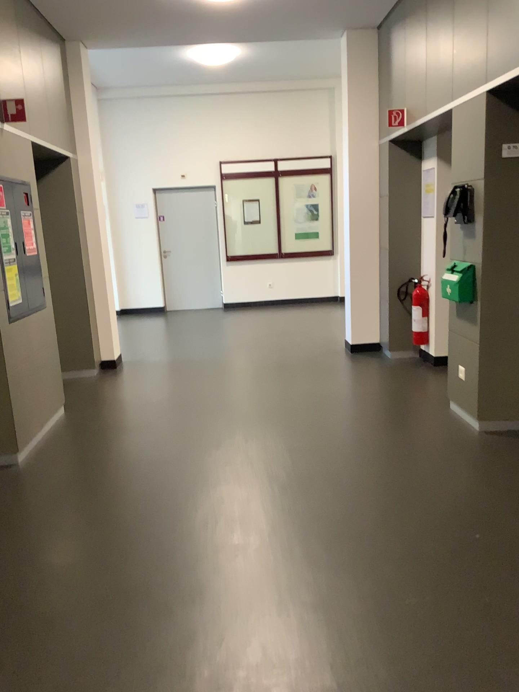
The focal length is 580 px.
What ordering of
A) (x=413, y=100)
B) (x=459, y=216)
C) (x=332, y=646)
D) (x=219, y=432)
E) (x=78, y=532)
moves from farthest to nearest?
(x=413, y=100) → (x=219, y=432) → (x=459, y=216) → (x=78, y=532) → (x=332, y=646)

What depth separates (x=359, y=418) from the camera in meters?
4.14

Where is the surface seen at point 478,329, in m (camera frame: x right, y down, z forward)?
(1.35, -0.09, 3.57)

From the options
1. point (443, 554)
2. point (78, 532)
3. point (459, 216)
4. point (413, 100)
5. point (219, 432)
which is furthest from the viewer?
point (413, 100)

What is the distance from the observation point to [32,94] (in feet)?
14.1

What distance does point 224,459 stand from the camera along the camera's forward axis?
3.51 metres

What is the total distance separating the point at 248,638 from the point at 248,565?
0.43 m

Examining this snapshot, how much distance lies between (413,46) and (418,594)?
395cm

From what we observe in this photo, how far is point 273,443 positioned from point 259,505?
841 mm

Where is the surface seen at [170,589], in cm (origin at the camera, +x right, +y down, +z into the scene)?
(-36, 98, 230)

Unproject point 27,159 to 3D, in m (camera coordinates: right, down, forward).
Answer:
(-1.59, -1.25, 3.90)

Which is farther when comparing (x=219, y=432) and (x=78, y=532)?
(x=219, y=432)

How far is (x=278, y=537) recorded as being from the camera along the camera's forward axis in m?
2.63

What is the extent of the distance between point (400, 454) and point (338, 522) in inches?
35.4

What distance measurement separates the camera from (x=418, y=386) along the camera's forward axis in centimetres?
487

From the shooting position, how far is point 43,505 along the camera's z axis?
3059 mm

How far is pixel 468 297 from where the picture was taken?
3.66m

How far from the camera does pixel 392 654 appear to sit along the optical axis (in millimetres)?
1912

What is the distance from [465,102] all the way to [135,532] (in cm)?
311

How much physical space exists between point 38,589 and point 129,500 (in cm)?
75

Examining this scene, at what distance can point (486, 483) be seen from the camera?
304 centimetres

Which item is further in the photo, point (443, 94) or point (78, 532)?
point (443, 94)

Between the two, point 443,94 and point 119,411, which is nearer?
point 443,94
